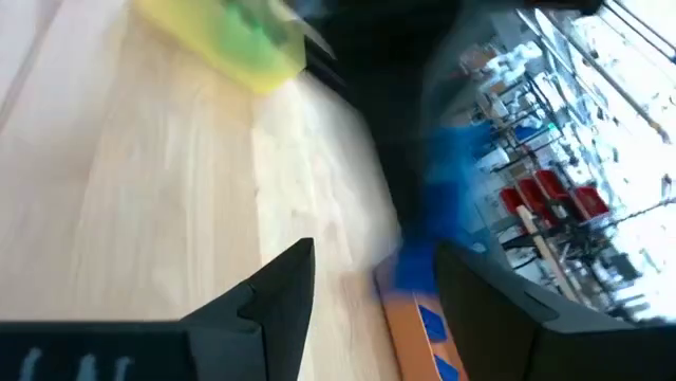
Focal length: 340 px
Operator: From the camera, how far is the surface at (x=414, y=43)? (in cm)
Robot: It's 11 centimetres away.
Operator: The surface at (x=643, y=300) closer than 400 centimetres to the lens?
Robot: Yes.
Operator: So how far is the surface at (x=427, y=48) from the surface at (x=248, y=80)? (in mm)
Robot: 346 millimetres or so.
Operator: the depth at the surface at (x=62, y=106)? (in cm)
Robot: Roughly 23 centimetres from the viewpoint.
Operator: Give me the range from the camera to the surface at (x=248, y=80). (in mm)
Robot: The camera is 410 millimetres from the surface at (x=248, y=80).
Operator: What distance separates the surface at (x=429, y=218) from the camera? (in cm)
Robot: Around 11 centimetres.
